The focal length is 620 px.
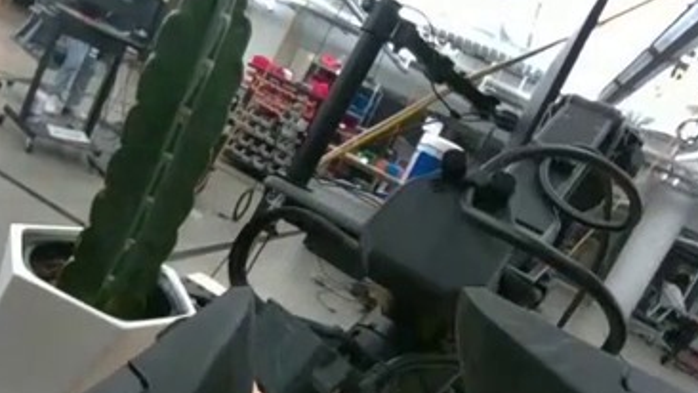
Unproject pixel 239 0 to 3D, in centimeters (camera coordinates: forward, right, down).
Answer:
(39.1, -7.0, -12.4)

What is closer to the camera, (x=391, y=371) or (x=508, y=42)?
(x=391, y=371)

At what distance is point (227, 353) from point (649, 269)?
16.208 ft

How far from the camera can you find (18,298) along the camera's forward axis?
1.179 ft

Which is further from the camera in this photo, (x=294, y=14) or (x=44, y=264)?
(x=294, y=14)

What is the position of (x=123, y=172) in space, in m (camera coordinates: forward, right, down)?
(0.386, -0.145, -0.015)

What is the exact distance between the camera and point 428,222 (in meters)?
0.279

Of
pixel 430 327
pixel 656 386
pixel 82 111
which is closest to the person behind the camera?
pixel 656 386

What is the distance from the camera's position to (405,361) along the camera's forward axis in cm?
29.2

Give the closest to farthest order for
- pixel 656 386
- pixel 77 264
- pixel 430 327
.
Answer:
pixel 656 386
pixel 430 327
pixel 77 264

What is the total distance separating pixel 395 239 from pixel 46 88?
3621 mm

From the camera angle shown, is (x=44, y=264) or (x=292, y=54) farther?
(x=292, y=54)

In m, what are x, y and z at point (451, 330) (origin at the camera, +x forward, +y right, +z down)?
(0.281, 0.045, 0.061)

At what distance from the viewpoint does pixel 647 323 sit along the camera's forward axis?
178.04 inches

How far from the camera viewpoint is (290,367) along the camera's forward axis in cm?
25.5

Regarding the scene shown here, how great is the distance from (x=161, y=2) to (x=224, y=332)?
3.701 m

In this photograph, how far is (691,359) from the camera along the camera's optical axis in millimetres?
4472

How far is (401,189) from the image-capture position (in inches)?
11.41

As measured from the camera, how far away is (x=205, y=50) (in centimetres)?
38.0

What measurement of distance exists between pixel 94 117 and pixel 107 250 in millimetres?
3353

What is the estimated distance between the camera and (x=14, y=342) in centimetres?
36.8

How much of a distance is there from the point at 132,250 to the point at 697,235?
4.819 meters

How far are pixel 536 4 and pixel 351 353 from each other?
4161mm
